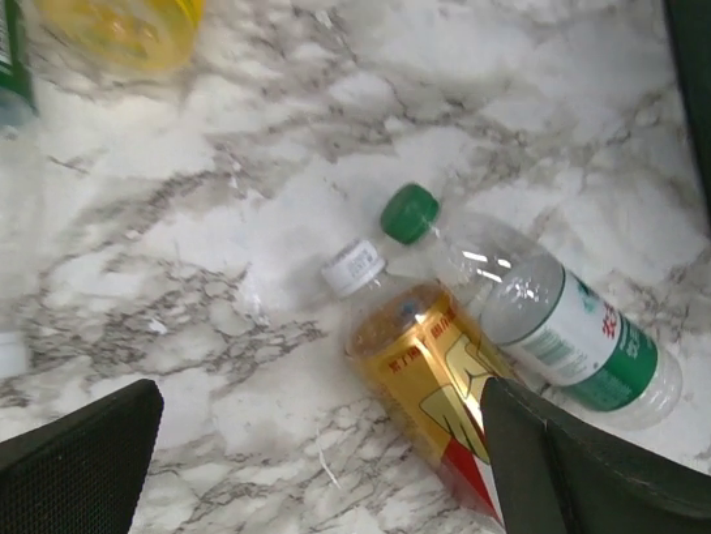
Which direction, left or right in the image, do you nudge the bottle at pixel <551, 323> to move it farther from the green cap at pixel <408, 216>?

right

Which is safer from a crop that removes the top part of the photo, the green cap at pixel <408, 216> or the bottle at pixel <551, 323>?

the bottle

To widen the gap between the green cap at pixel <408, 216> and the bottle at pixel <551, 323> by nudging only the bottle at pixel <551, 323>, which side of the bottle at pixel <551, 323> do you touch, right or left, in the camera's view?

left

